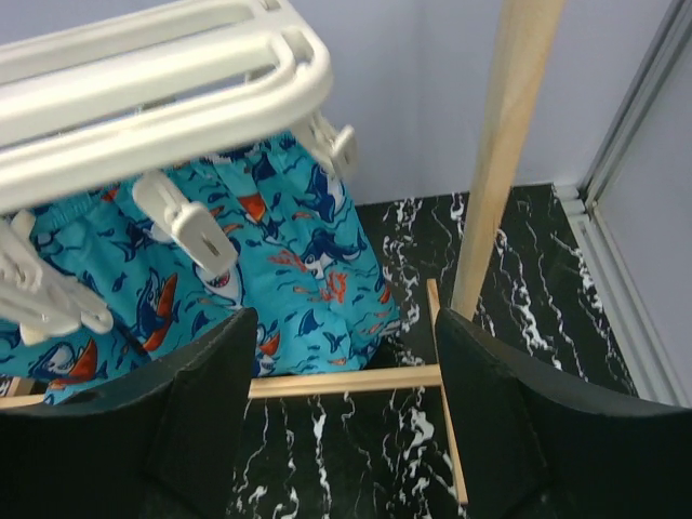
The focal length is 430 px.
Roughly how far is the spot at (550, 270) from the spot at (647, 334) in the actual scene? approximately 13.8 centimeters
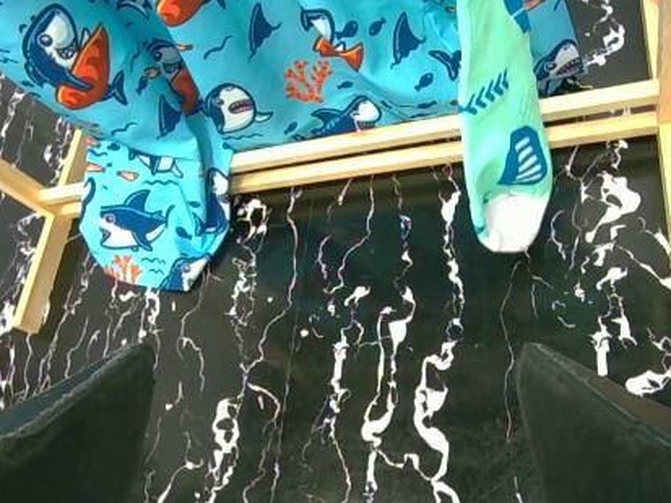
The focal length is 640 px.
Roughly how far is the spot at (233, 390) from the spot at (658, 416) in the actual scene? approximately 45.3 centimeters
